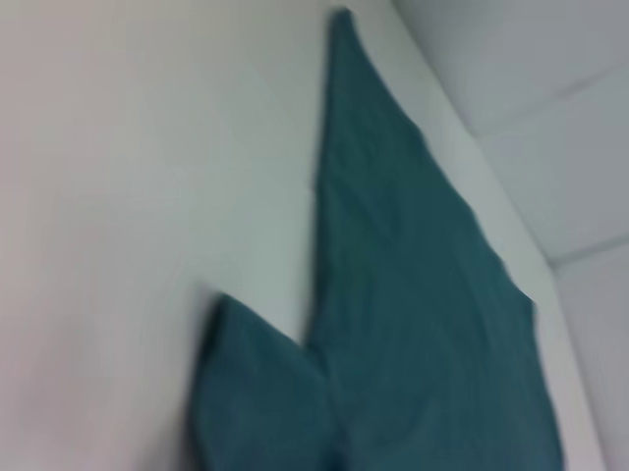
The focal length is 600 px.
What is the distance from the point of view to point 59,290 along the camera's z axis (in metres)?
0.208

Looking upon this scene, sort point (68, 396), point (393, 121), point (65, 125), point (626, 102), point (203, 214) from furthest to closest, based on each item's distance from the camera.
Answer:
point (626, 102) > point (393, 121) > point (203, 214) > point (65, 125) > point (68, 396)

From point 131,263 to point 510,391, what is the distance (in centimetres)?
50.5

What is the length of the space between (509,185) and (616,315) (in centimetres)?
30.5

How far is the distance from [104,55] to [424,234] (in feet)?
1.235

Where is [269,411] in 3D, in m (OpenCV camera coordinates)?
(-0.018, 0.080, 0.280)

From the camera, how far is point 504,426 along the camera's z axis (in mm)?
571

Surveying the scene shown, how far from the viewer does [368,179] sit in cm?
50.7

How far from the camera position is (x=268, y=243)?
33.7 centimetres

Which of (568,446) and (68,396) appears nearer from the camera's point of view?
(68,396)

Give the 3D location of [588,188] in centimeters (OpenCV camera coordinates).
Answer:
(50.6, -9.2, 109.2)

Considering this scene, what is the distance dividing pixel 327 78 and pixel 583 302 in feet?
2.761

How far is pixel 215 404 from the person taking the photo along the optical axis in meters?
0.252

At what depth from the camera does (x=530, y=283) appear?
3.216ft

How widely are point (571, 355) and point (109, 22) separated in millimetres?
994

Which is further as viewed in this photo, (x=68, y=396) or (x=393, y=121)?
(x=393, y=121)

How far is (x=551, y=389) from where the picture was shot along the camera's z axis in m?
0.820

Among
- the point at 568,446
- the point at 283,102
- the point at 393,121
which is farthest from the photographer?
the point at 568,446

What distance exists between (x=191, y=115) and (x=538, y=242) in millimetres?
1008

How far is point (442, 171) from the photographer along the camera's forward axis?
2.478 feet

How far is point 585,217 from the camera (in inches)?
44.91

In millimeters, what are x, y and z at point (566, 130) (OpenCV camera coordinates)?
(429, -181, 1003)

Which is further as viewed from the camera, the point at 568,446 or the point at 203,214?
the point at 568,446
